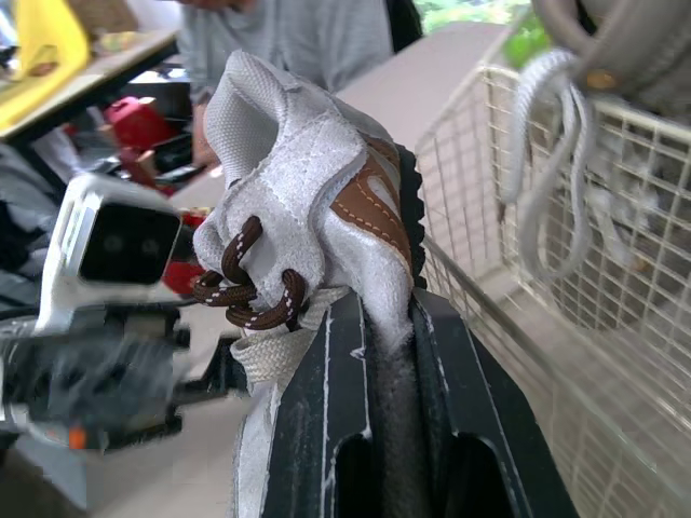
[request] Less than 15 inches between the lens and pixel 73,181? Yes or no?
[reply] yes
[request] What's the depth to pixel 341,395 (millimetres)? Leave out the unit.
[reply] 62
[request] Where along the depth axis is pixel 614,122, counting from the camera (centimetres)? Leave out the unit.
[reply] 14.6
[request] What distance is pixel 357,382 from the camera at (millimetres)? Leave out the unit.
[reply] 63
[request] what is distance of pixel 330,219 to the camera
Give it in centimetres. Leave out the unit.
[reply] 9.8
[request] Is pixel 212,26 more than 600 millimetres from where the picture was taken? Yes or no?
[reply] yes
